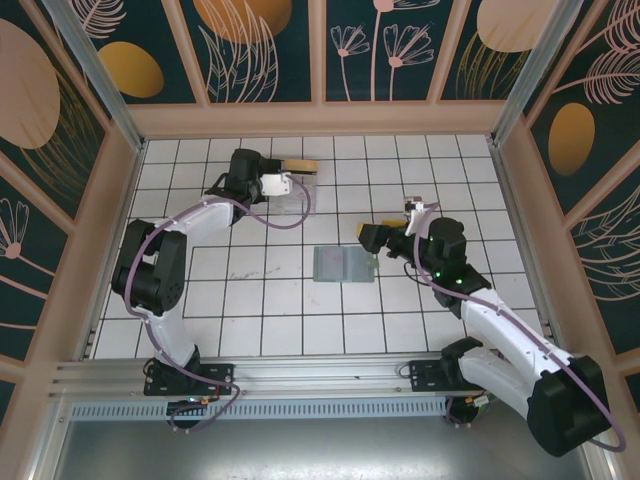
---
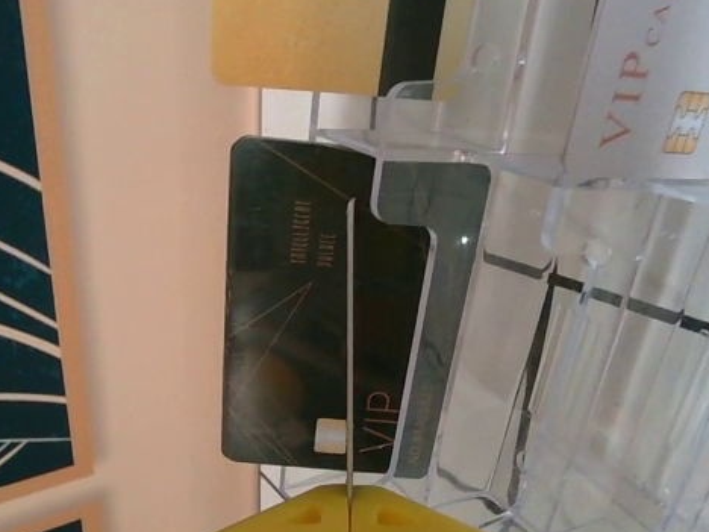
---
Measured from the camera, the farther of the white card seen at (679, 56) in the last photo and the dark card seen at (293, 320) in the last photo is the dark card.
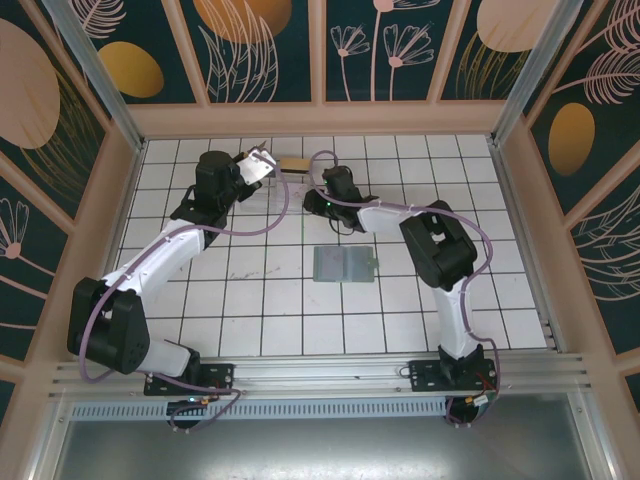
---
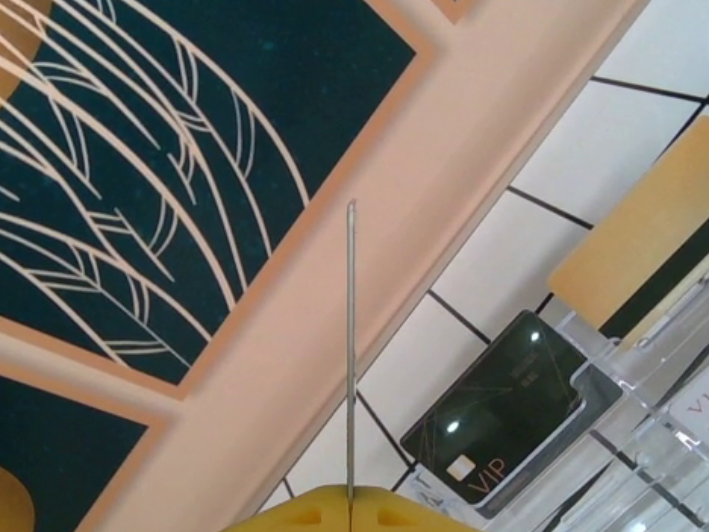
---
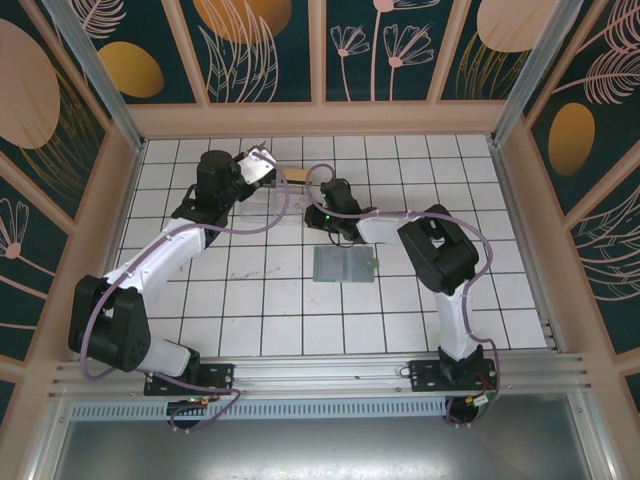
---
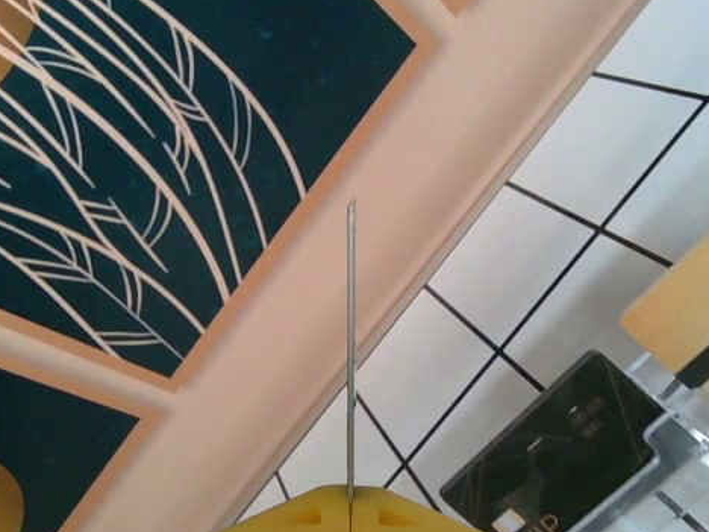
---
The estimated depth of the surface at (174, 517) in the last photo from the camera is 0.512 metres.
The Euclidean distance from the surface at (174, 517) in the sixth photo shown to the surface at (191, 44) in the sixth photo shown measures 0.389 metres.
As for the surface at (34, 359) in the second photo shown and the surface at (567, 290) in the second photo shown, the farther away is the surface at (34, 359) in the second photo shown.
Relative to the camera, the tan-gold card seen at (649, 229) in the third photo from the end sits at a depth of 0.241 metres.
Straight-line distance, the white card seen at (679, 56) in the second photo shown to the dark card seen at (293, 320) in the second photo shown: 0.088 metres.
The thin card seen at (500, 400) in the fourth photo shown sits 0.252 metres from the camera.
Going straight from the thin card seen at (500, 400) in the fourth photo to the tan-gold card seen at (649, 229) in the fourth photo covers 0.091 metres.
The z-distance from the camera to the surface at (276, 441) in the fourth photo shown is 0.512 metres.
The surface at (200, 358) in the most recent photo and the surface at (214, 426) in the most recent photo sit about 0.069 metres from each other.
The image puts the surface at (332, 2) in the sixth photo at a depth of 0.390 metres.
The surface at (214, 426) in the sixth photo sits 0.490 metres from the camera.
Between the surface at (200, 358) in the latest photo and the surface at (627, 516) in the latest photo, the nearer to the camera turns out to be the surface at (627, 516) in the latest photo.
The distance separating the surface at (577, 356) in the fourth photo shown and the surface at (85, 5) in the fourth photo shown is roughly 0.320 metres.
